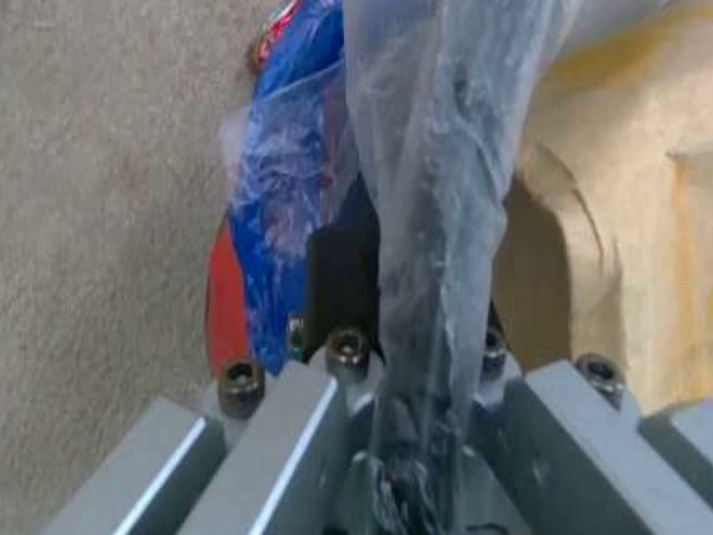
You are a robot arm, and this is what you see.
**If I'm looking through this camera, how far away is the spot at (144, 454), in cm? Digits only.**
7.3

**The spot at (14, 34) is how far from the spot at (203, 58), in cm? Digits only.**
12.5

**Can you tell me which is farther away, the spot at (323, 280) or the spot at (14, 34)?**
spot at (14, 34)

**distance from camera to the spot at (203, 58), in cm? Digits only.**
38.6

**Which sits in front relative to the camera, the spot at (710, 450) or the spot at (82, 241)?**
spot at (710, 450)

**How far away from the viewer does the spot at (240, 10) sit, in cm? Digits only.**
40.5

